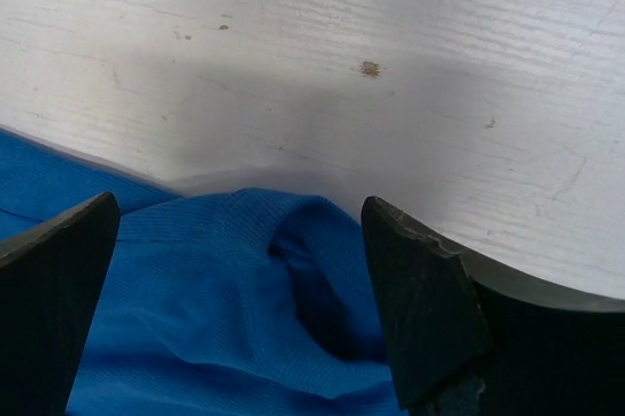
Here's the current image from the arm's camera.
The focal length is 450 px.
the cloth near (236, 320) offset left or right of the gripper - left 3 millimetres
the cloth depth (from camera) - 190 millimetres
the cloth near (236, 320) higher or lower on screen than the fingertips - lower
